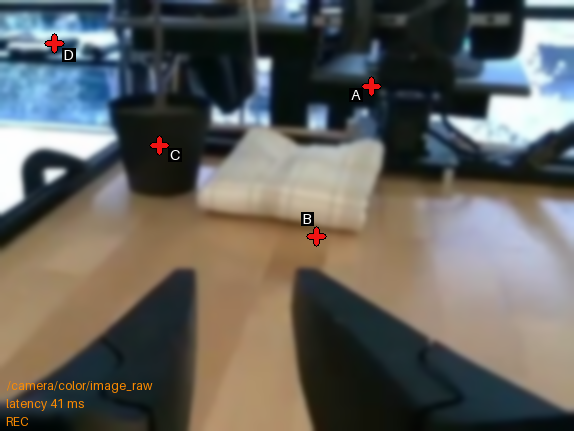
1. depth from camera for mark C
The depth is 0.596m.
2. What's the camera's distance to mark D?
That's 1.915m.
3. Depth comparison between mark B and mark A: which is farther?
Looks like mark A.
